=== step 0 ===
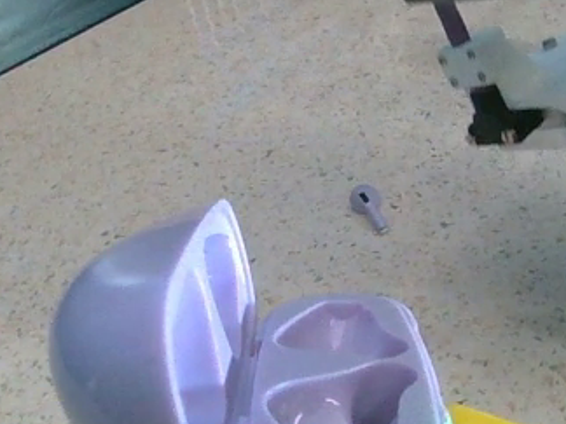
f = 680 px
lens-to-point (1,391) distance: 33.0 centimetres.
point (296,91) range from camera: 47.8 centimetres.
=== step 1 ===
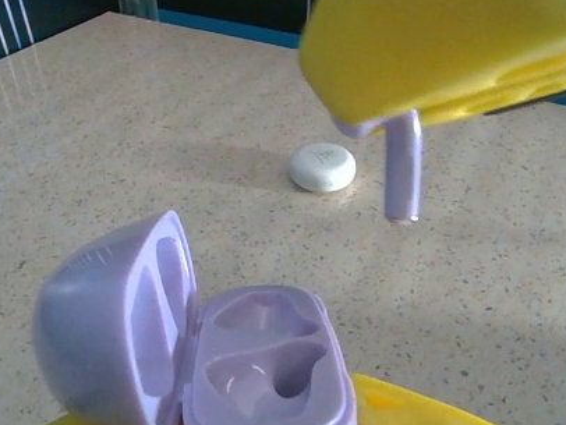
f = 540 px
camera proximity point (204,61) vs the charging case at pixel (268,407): The charging case at pixel (268,407).
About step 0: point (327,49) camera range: 51.3 centimetres.
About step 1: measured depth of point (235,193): 40.0 centimetres.
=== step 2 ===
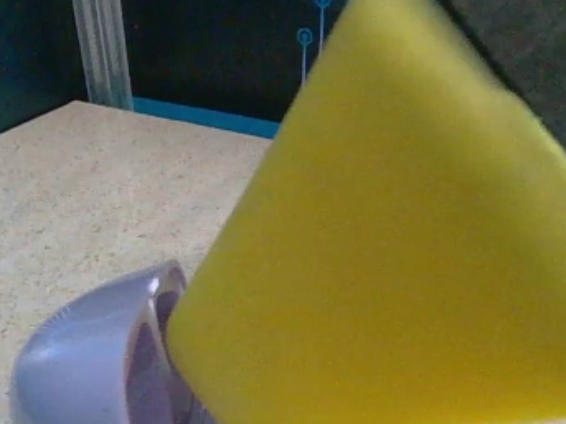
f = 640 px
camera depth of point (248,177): 58.1 centimetres.
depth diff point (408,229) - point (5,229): -46.0 centimetres.
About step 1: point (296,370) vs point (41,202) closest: Point (296,370).
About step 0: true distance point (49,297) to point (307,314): 31.1 centimetres.
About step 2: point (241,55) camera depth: 70.5 centimetres.
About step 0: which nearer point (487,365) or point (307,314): Point (307,314).
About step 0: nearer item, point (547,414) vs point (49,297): Point (547,414).
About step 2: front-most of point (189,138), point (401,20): Point (401,20).
